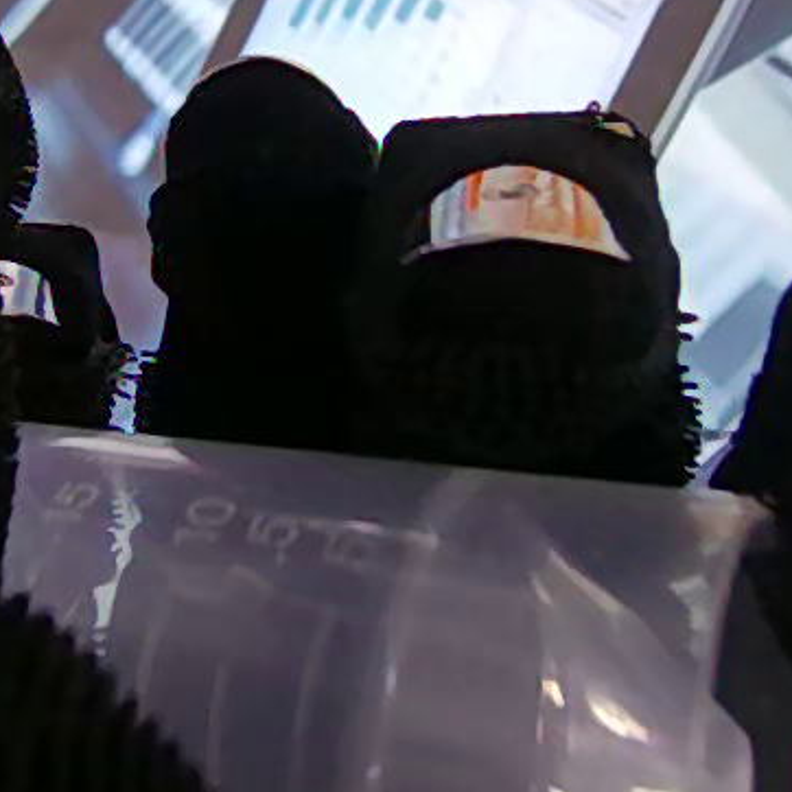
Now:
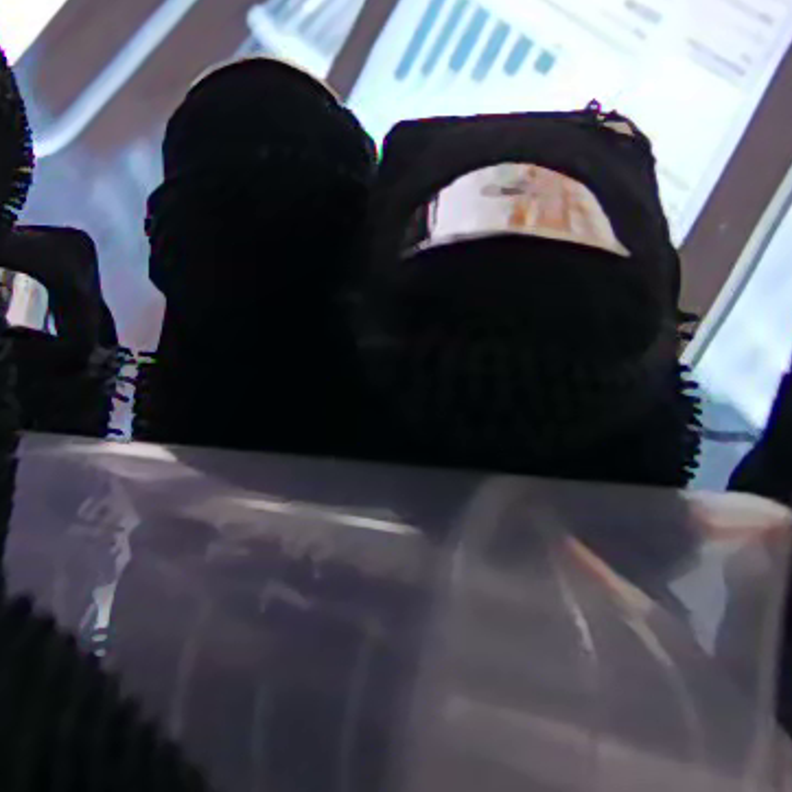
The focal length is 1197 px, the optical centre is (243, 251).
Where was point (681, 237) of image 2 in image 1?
hidden
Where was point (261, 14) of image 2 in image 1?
out of view
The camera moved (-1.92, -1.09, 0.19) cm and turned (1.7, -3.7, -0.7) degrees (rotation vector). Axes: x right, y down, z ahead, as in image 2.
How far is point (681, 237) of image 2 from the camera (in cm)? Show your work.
In image 1: hidden, so can't triangulate
Estimated depth ≈ 70.8 cm
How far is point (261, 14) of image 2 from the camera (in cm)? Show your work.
In image 1: out of view, so can't triangulate
Estimated depth ≈ 99.5 cm
